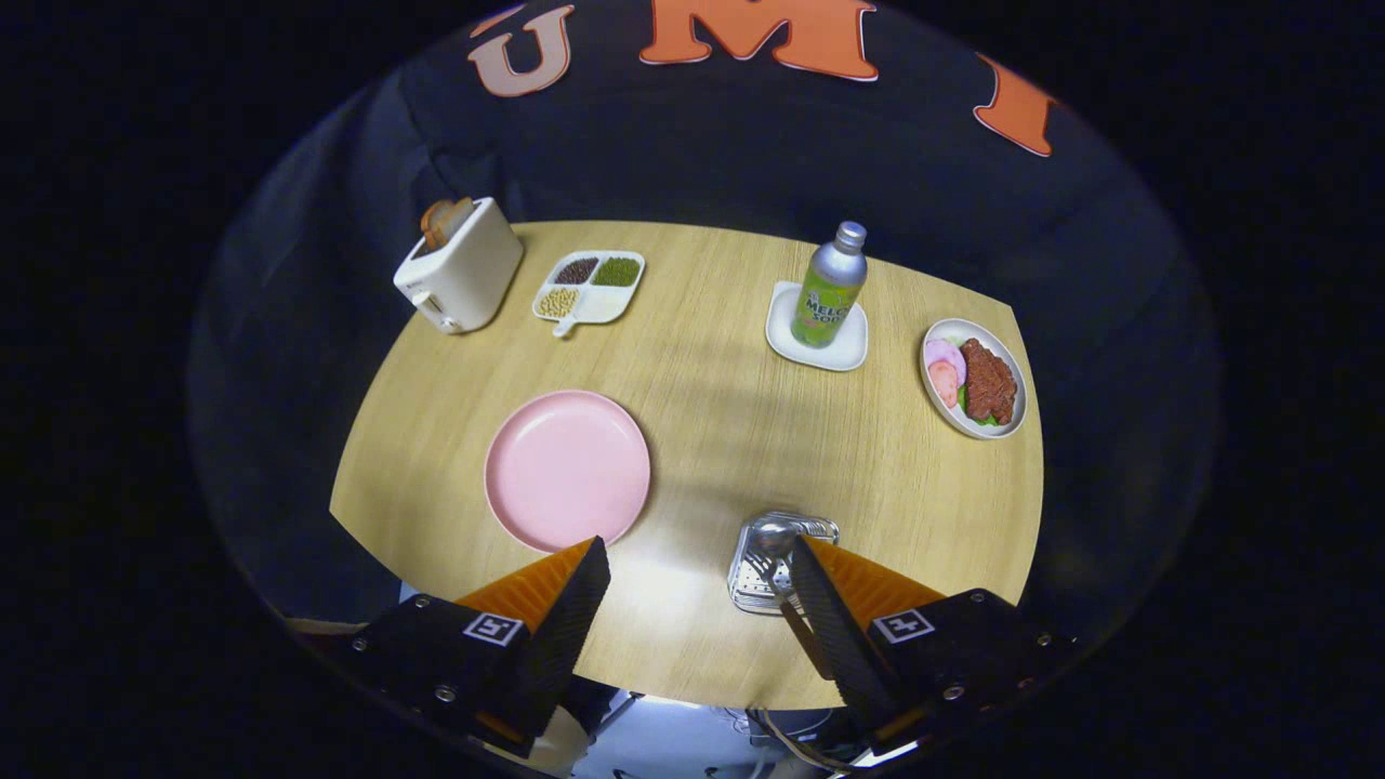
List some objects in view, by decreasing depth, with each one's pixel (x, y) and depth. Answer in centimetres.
- white divided dish: [595, 304], 45.7 cm
- white divided dish: [848, 351], 41.5 cm
- white divided dish: [957, 331], 41.4 cm
- white toaster: [460, 286], 37.9 cm
- pink plate: [568, 467], 36.7 cm
- brown meat patty: [990, 384], 35.0 cm
- bread slice: [443, 219], 32.9 cm
- green bottle: [836, 271], 29.1 cm

